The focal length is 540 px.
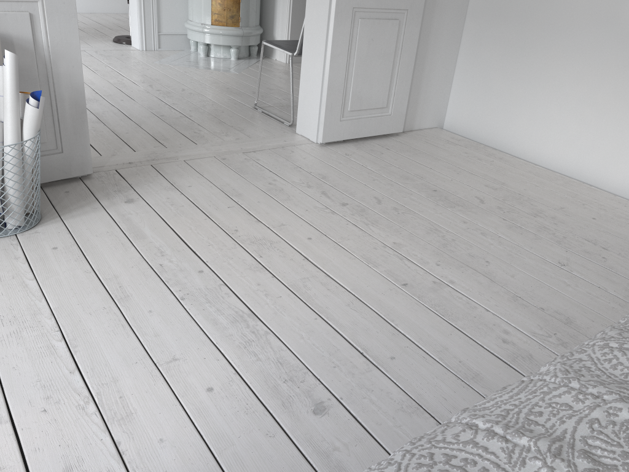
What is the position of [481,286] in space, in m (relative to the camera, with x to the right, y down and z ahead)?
(0.60, 0.19, 1.97)

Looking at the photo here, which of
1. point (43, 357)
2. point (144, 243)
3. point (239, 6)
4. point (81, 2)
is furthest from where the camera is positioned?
point (81, 2)

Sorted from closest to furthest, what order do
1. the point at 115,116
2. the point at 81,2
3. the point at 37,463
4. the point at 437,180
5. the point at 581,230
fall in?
the point at 37,463
the point at 581,230
the point at 437,180
the point at 115,116
the point at 81,2

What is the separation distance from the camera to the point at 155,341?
1541 mm

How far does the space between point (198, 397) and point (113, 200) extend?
4.08 feet

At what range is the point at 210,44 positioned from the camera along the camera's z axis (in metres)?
5.37

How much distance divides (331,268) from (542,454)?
1475 mm

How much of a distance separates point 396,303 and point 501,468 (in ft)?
4.30

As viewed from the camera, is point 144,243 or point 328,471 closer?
point 328,471

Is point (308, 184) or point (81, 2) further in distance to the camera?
point (81, 2)

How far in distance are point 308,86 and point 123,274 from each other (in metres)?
1.83

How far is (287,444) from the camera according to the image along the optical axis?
4.15 feet

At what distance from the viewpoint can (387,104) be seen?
341 centimetres

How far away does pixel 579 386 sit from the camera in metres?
0.65

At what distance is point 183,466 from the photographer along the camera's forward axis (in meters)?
1.19

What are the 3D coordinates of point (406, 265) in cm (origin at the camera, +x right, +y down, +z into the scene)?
(35, 12, 206)

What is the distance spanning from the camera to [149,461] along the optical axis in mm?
1191

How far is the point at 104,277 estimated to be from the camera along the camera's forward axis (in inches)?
71.0

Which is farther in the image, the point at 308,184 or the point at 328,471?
the point at 308,184

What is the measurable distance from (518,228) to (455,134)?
145cm

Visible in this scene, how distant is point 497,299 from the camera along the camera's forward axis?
6.22ft

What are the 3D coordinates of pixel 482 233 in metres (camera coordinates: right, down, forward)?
(0.73, 0.00, 2.37)

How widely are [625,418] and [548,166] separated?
300 cm
